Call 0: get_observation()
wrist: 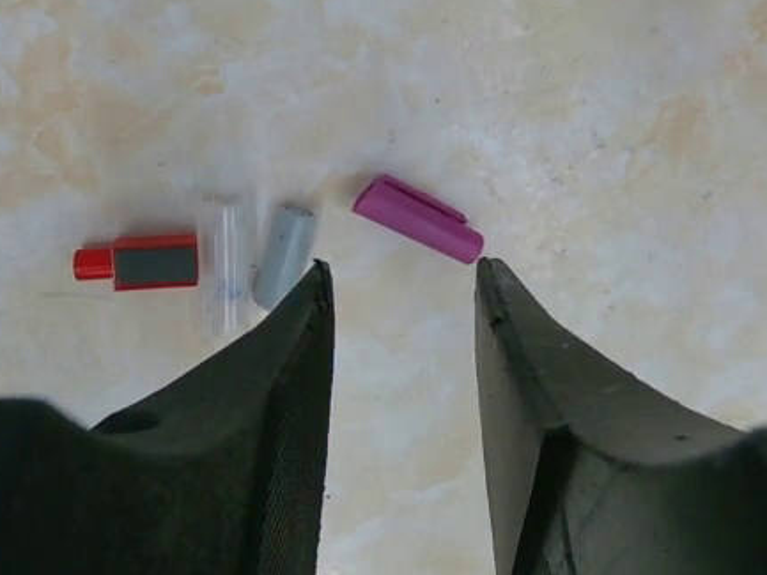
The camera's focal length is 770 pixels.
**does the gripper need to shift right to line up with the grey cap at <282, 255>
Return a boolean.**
false

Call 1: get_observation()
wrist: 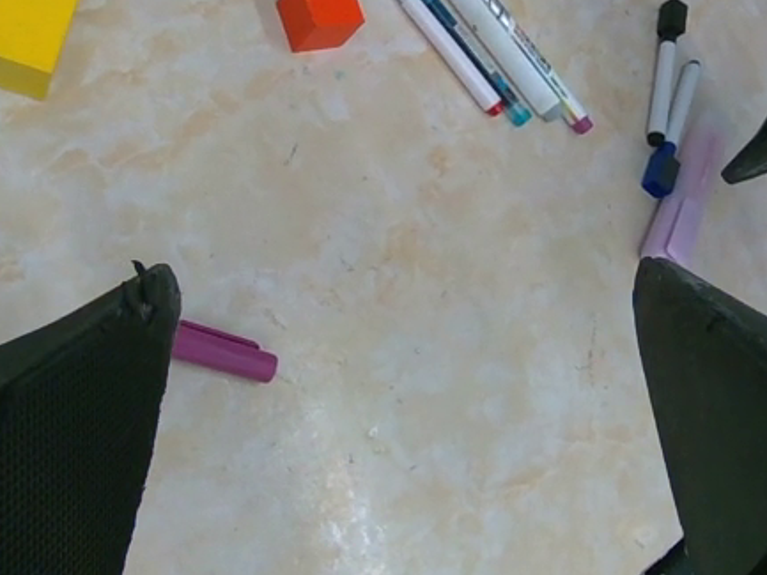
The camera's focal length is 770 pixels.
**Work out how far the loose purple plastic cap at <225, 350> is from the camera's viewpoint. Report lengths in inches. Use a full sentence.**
From the lens, the loose purple plastic cap at <225, 350> is about 10.7 inches away.

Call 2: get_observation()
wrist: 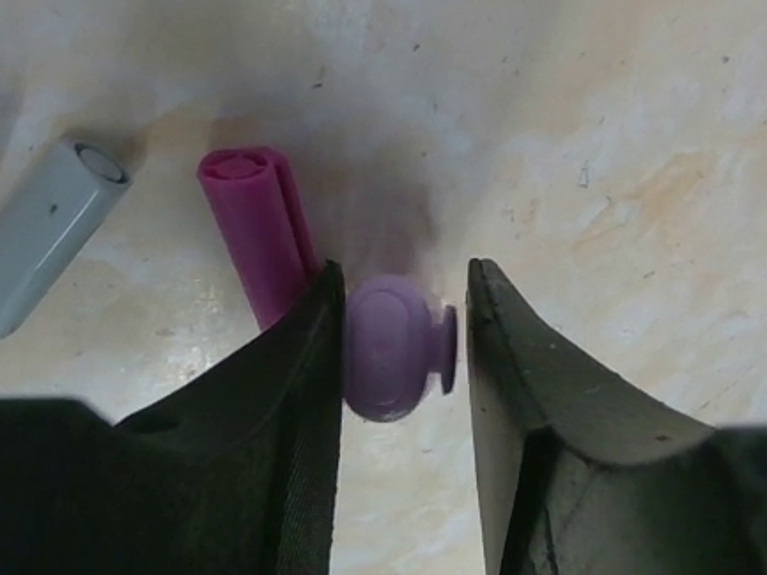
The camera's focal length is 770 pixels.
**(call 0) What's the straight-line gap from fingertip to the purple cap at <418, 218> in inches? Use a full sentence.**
The purple cap at <418, 218> sits 3.2 inches from the gripper's fingertips.

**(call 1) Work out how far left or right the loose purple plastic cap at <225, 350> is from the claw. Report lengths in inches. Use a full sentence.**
The sideways correction needed to align the end effector with the loose purple plastic cap at <225, 350> is 2.6 inches to the left.

